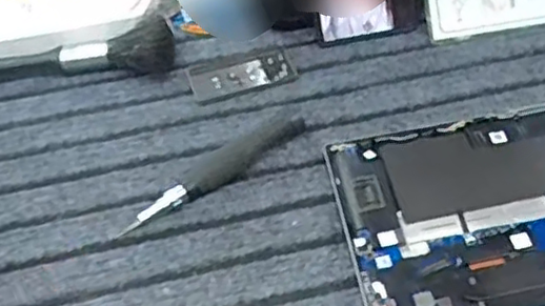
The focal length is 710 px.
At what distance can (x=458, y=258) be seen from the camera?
0.400 m

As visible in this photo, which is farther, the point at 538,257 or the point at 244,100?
the point at 244,100

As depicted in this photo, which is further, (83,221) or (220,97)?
(220,97)

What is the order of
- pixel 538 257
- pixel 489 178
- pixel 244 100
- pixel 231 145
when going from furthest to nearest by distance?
pixel 244 100
pixel 231 145
pixel 489 178
pixel 538 257

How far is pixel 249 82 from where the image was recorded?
0.569 m

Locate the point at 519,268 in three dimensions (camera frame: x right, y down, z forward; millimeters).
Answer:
(141, 66, 389)

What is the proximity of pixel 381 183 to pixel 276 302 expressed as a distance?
10.2 centimetres

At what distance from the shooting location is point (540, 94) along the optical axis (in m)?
0.520

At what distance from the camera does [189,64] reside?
59.4 cm

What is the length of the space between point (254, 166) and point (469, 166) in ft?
0.487

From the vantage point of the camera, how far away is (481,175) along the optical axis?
0.456 metres

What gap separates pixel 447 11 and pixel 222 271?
0.948 feet

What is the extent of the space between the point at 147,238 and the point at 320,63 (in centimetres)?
20.6

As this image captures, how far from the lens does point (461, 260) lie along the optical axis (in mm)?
399

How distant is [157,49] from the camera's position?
58.1cm

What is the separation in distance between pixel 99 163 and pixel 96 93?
80 mm

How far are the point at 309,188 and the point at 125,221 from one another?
12.3cm

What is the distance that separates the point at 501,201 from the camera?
1.452 ft

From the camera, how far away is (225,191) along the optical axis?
1.598 ft

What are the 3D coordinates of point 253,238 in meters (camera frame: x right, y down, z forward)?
(-0.012, 0.054, 0.454)

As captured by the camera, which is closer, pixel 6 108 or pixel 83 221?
pixel 83 221

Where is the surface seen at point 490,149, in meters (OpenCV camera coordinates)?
(0.147, -0.003, 0.467)

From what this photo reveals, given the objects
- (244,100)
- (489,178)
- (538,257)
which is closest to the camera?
(538,257)
